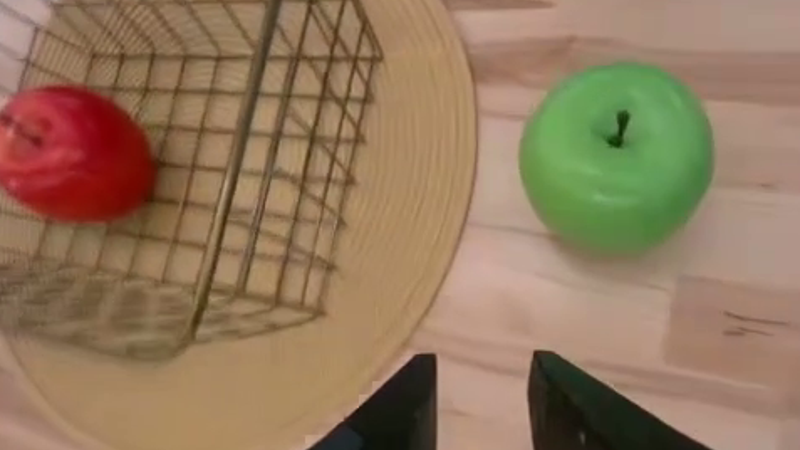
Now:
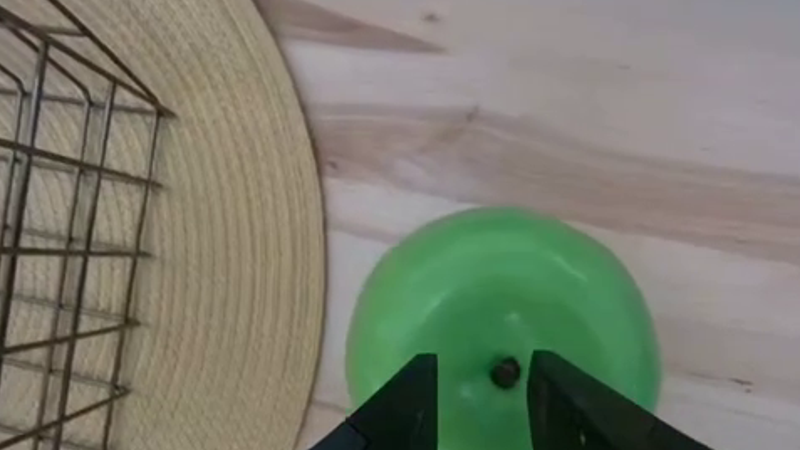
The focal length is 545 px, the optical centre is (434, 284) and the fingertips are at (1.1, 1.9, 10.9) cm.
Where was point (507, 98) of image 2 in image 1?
[596, 26]
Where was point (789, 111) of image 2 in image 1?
[790, 10]
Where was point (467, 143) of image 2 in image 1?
[568, 57]
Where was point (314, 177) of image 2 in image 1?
[470, 83]
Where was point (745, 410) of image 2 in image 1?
[765, 203]
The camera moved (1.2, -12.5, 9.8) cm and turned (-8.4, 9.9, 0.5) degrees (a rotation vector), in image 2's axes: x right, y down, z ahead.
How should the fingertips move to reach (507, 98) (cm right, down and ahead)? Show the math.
In image 1: (596, 26)
Lens distortion: small
With the camera's turn undone = (596, 26) rotated by (8.4, -9.9, -0.5) degrees = (504, -69)
Disparity in y = -69 − 98 = -167 px
Pixels from centre = -69 − 284 = -353 px
Depth = (focal length × move down − pixels from centre × move ahead) / disparity = (545 × (-12.5) − (-353) × 9.8) / (-167) = (-6812.5 − (-3459.4)) / (-167) = -3353.1 / (-167) = 20.1 cm
Right of the camera = (x − centre x) × depth / focal length = (507 − 434) × 20.1 / 545 = 2.7 cm
Down from the camera = (y − centre y) × depth / focal length = (98 − 284) × 20.1 / 545 = -6.9 cm
From the fingertips = (right, down, depth) − fingertips = (2.7, -6.9, 20.1) − (1.1, 1.9, 10.9) = (1.6, -8.8, 9.2) cm
If I closed now, would that point be between the fingertips? no
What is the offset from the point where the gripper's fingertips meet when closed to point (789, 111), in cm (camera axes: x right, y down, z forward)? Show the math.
In image 1: (790, 10)
Lens distortion: small
With the camera's turn undone = (790, 10) rotated by (8.4, -9.9, -0.5) degrees = (689, -69)
Disparity in y = -69 − 111 = -180 px
Pixels from centre = -69 − 284 = -353 px
Depth = (focal length × move down − pixels from centre × move ahead) / disparity = (545 × (-12.5) − (-353) × 9.8) / (-180) = (-6812.5 − (-3459.4)) / (-180) = -3353.1 / (-180) = 18.6 cm
Right of the camera ≈ 12.3 cm
Down from the camera ≈ -6.0 cm
From the fingertips = (right, down, depth) − fingertips = (12.3, -6.0, 18.6) − (1.1, 1.9, 10.9) = (11.2, -7.9, 7.7) cm
If I closed now, would that point be between the fingertips? no
